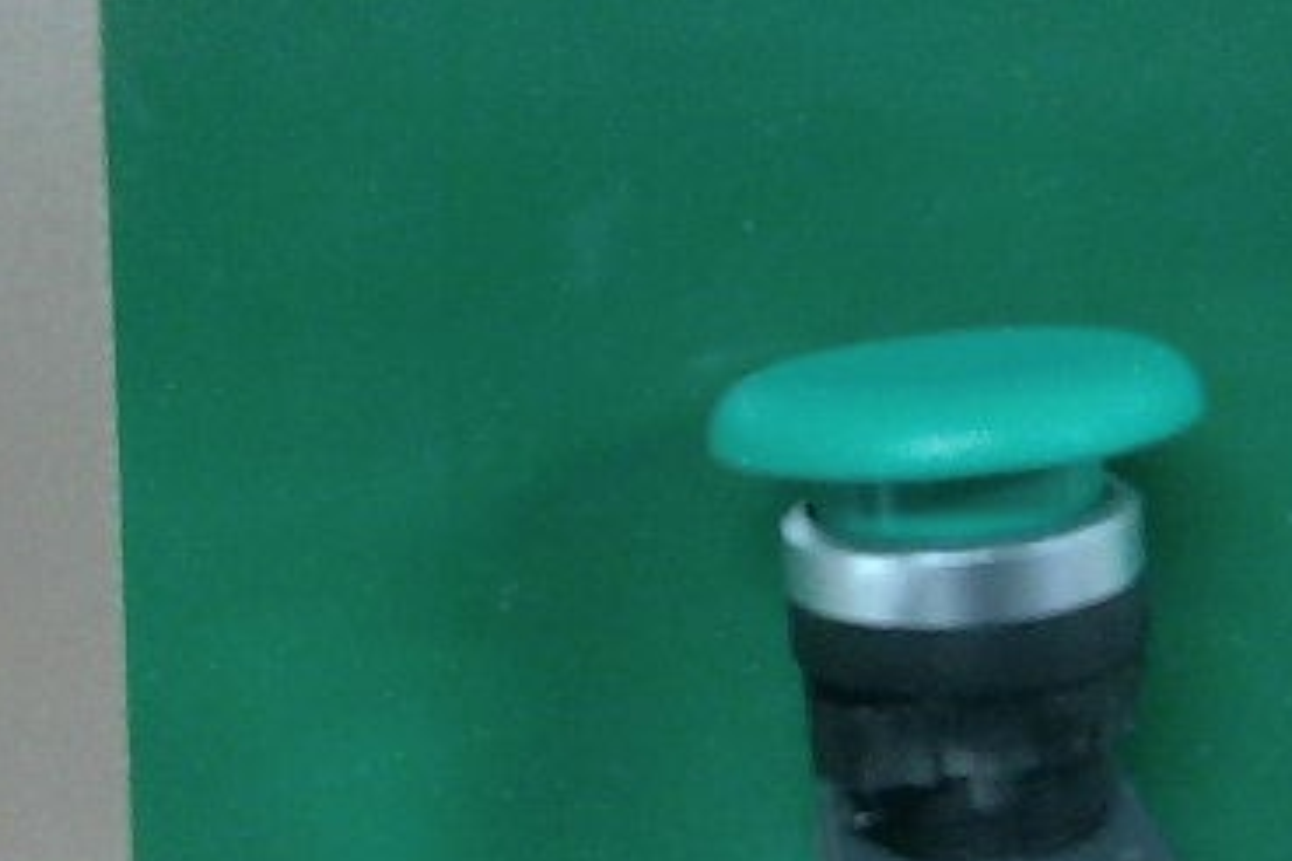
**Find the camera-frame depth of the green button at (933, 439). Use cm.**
12.4 cm.

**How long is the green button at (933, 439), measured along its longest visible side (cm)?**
3.9 cm.

